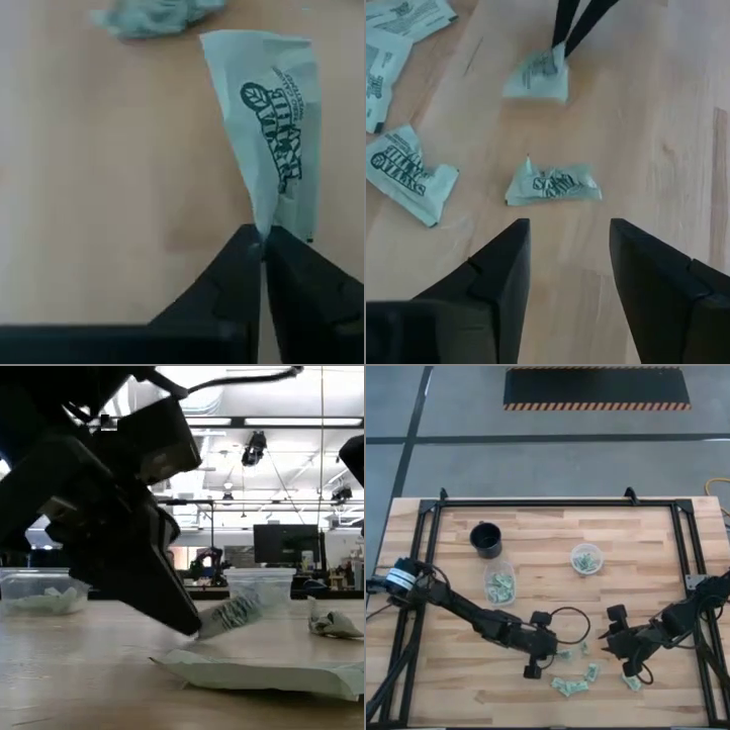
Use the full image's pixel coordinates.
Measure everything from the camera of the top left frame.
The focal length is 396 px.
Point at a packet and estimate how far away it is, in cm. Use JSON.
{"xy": [275, 122], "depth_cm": 10.8}
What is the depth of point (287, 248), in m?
0.089
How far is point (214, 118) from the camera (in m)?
0.130
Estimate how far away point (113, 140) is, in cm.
12.7
